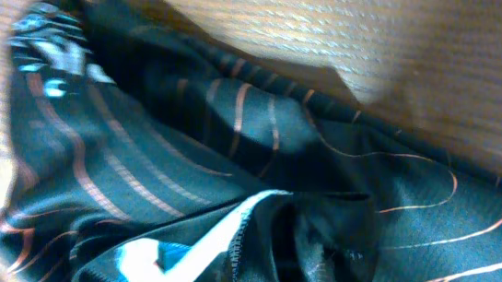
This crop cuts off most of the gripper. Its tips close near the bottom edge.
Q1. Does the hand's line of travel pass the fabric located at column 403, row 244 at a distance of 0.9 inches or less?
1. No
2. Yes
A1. 1.

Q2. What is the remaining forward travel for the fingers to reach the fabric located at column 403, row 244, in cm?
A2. 1.6 centimeters.

